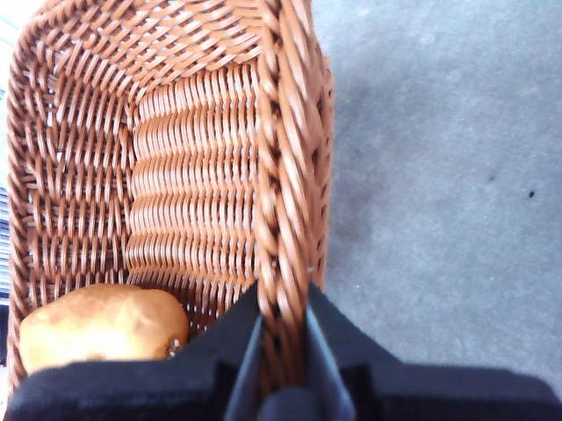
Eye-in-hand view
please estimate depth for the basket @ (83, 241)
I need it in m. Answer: 0.233 m
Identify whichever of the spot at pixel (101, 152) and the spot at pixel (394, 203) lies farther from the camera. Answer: the spot at pixel (394, 203)
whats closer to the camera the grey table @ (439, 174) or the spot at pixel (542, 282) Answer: the spot at pixel (542, 282)
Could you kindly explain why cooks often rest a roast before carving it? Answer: Resting lets the juices settle back through the meat, so fewer run out when it is carved.
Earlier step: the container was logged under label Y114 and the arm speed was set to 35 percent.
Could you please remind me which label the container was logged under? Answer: The container was logged under label Y114.
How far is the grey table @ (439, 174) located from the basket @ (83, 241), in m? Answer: 0.230 m
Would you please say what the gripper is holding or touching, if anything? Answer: The rim of the woven basket
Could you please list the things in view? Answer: Woven basket, rounded orange-tan item, gripper fingers, grey surface
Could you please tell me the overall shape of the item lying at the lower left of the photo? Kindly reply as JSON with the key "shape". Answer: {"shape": "rounded oblong"}
